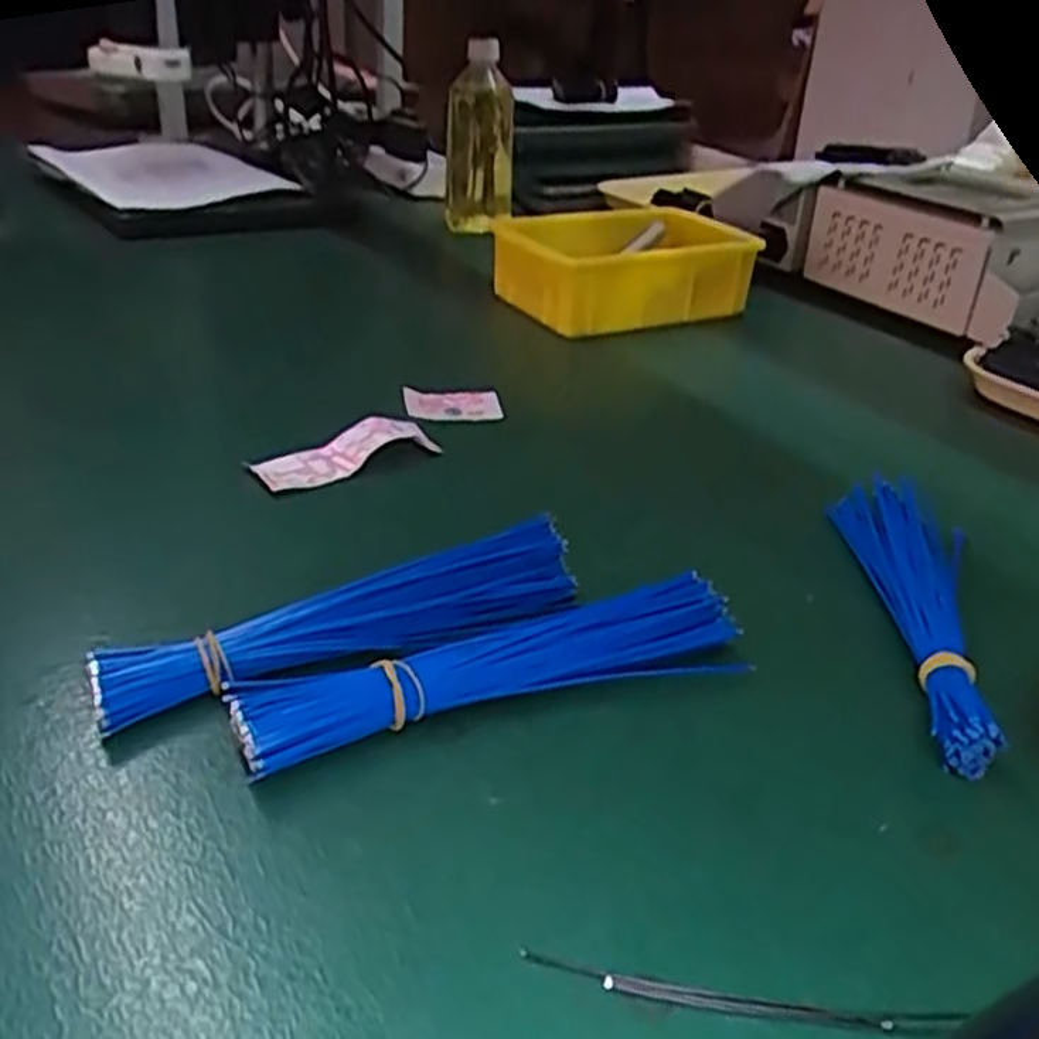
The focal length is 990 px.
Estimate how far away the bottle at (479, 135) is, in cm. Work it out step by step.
Edge pixels: (482, 37), (477, 233)
Real span ≈ 19.7 cm
Span in pixels = √((482 - 477)² + (233 - 37)²) = 196 px
Depth = focal length · real span / span in pixels = 990 · 19.7 / 196 = 99.5 cm
